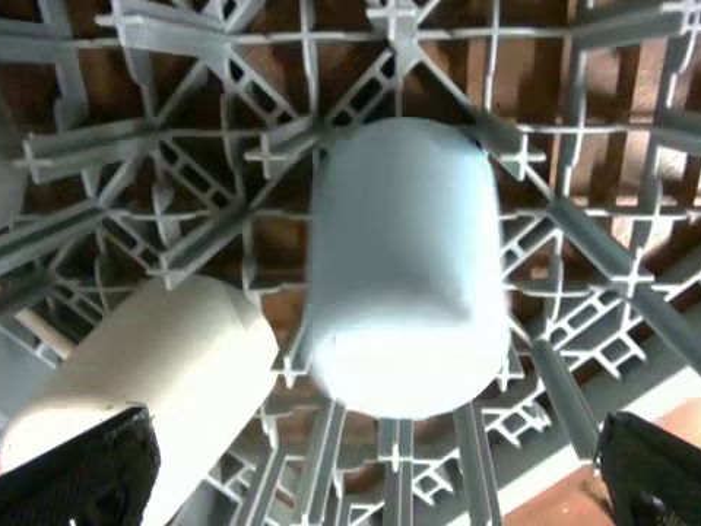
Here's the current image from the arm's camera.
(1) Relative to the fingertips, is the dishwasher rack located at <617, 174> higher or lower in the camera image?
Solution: The dishwasher rack located at <617, 174> is higher in the camera image.
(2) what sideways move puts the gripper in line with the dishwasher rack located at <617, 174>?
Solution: The side-to-side move that centers the gripper on the dishwasher rack located at <617, 174> is 111 mm to the right.
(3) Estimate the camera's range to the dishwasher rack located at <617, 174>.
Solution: Measured from the camera, the dishwasher rack located at <617, 174> is 221 mm away.
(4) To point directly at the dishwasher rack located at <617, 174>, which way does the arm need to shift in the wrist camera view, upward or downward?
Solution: As shown by the wrist cam, the gripper reaches the dishwasher rack located at <617, 174> in aim by moving up.
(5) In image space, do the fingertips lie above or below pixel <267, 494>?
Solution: In the camera image, the fingertips are above pixel <267, 494>.
